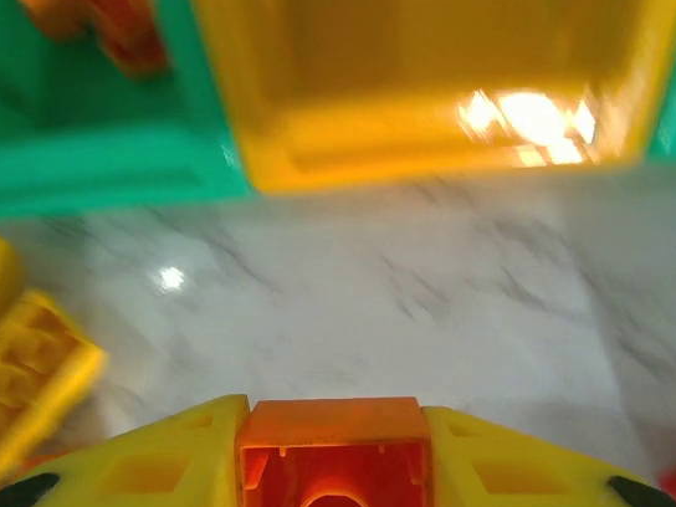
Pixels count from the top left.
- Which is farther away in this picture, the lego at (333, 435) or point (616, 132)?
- Point (616, 132).
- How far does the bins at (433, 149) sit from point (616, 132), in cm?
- ~5 cm.
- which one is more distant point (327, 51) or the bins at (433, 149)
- Point (327, 51).
